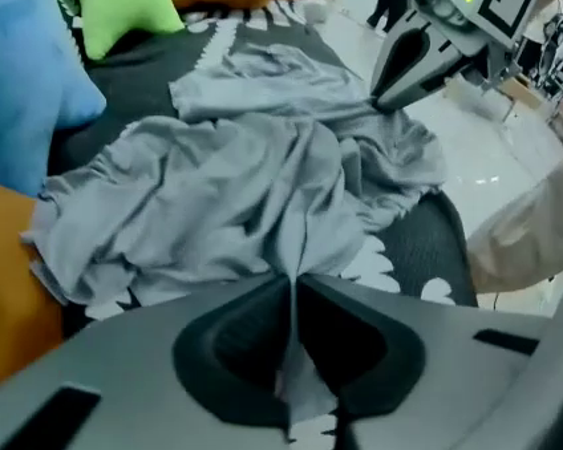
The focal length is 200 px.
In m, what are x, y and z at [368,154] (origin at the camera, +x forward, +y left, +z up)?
(0.167, -0.080, 0.062)

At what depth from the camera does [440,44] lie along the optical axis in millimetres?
110

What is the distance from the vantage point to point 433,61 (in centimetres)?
12.1

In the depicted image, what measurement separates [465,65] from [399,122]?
0.305 feet

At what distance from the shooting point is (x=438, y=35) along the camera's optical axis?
0.355ft

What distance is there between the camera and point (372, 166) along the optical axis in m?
0.167

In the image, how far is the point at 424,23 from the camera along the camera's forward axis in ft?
0.377

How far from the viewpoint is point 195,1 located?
25.8 cm

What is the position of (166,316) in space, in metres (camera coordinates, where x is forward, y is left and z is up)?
(0.066, 0.040, -0.033)

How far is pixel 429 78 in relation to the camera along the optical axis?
0.136 meters

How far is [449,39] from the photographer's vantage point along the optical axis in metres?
0.101

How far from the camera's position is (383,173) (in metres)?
0.164

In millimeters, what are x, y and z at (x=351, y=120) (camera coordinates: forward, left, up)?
(184, -74, 108)
